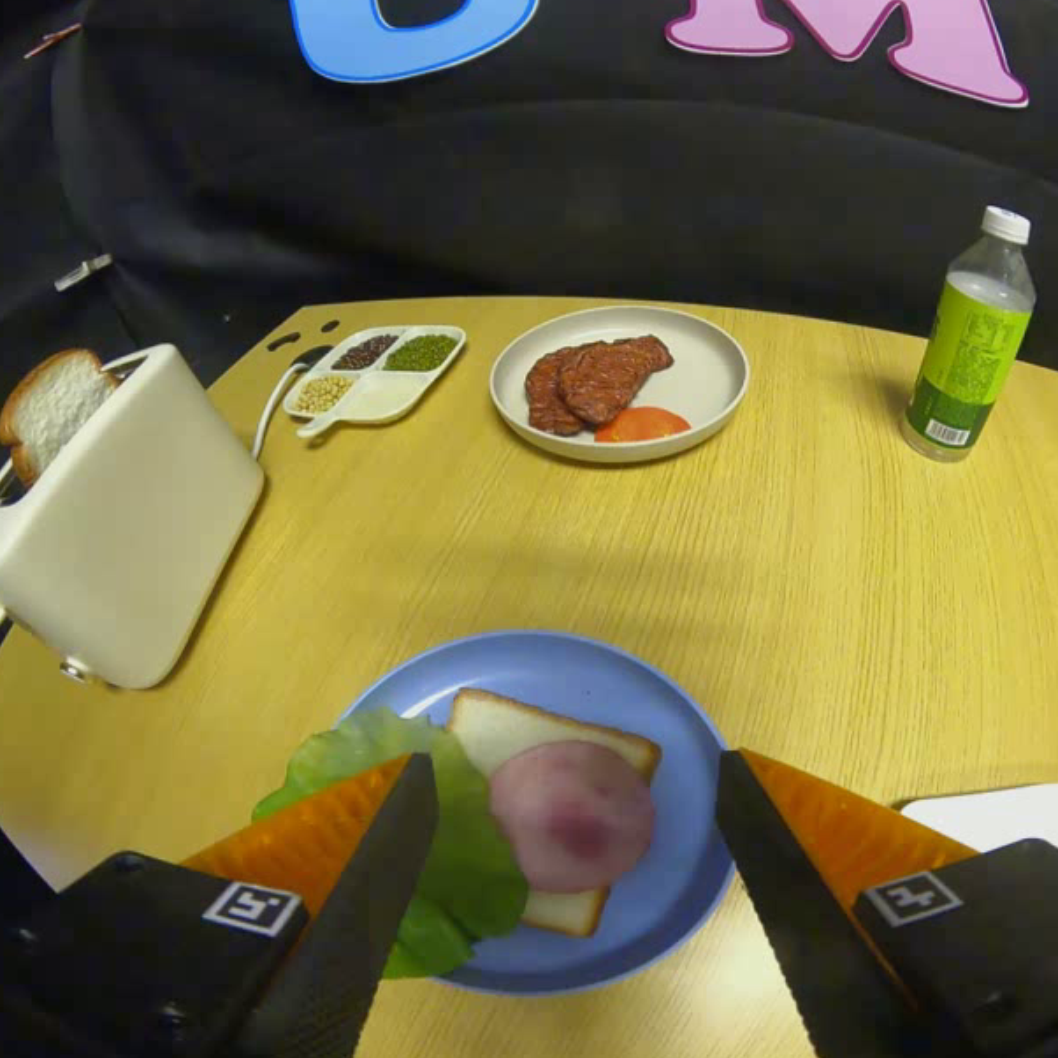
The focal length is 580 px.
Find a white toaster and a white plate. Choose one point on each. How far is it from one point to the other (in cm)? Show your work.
White toaster: at (94, 549), depth ≈ 23.8 cm
White plate: at (695, 391), depth ≈ 43.0 cm
Difference in the image plane ≈ 38.9 cm
Depth difference = 43.0 - 23.8 = 19.2 cm
Straight-line distance = √(difference in the image plane² + depth difference²) = √(38.9² + 19.2²) = 43.4 cm
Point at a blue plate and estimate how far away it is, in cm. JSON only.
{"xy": [545, 666], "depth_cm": 27.7}
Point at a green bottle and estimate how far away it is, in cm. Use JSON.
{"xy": [983, 315], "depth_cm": 25.8}
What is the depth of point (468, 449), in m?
0.416
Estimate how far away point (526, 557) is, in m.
0.344
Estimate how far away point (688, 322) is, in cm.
46.2
